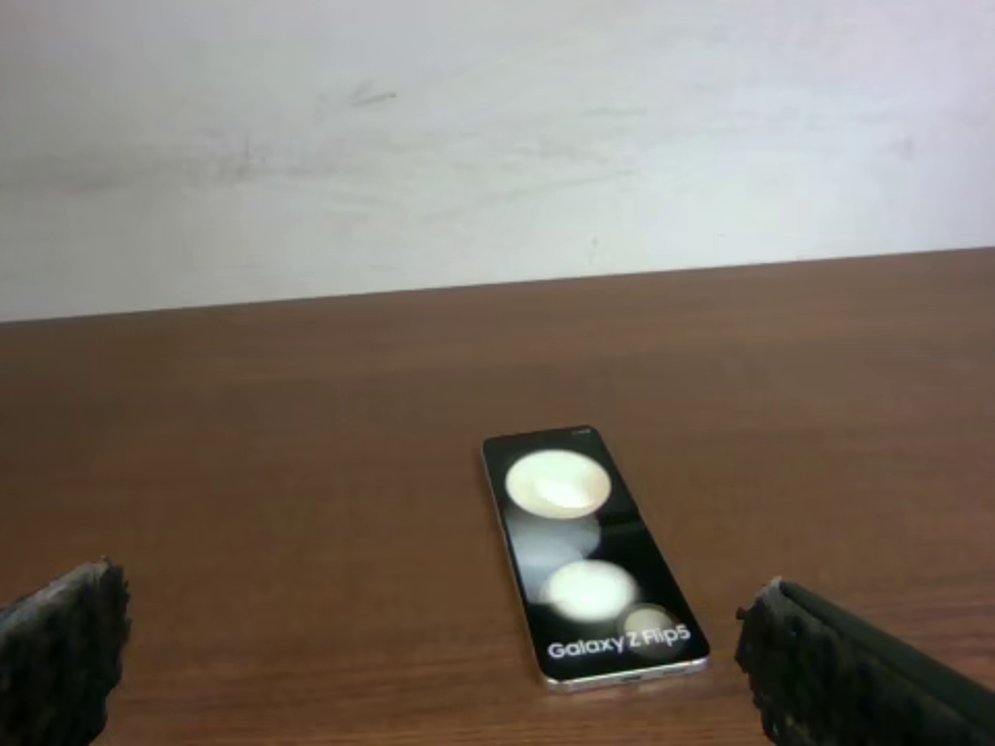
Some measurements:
1. What translation, sideways and vertical only, points the jaws at the phone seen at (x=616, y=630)?
Options: left 3 inches and up 6 inches | left 3 inches and down 6 inches | right 3 inches and down 6 inches | right 3 inches and up 6 inches
right 3 inches and down 6 inches
2. if the hand moves 10 inches straight ahead, does it still fall short of the phone
Options: Yes | No
No
